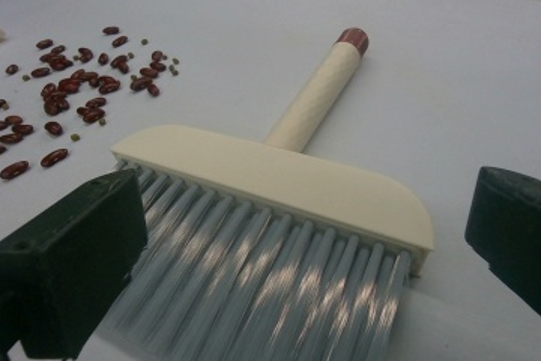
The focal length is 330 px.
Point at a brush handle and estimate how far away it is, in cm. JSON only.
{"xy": [290, 136], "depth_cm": 18.2}
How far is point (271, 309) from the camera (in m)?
0.099
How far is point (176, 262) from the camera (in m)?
0.118
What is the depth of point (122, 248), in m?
0.075
